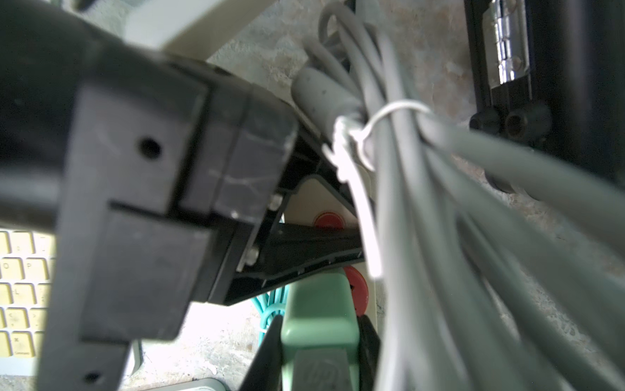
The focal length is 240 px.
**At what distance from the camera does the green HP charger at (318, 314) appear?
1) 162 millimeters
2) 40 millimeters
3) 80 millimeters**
3

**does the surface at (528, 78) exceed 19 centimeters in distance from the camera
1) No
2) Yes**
1

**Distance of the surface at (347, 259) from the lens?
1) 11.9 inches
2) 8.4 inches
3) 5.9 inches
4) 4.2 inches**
4

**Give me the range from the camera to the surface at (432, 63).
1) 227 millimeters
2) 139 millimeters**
2

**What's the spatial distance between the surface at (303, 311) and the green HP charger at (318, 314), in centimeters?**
0.5 centimeters.

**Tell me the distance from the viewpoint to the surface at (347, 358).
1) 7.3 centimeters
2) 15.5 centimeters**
1

